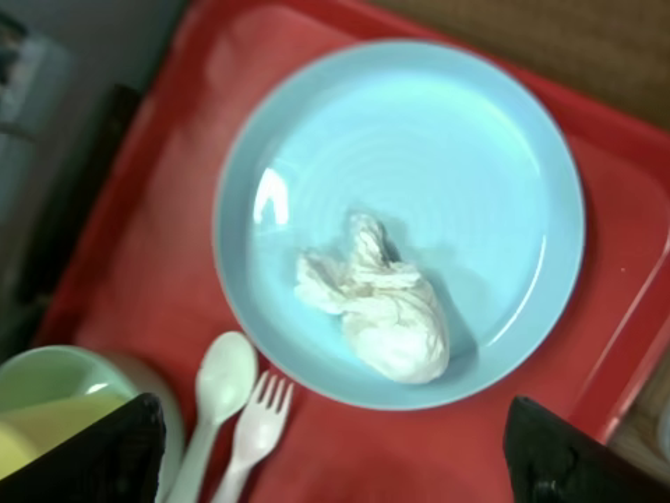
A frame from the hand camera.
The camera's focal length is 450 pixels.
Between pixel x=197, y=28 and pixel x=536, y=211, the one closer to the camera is pixel x=536, y=211.
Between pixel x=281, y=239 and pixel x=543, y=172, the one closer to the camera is pixel x=543, y=172.
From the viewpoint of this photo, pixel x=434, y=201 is 24.0 cm away.
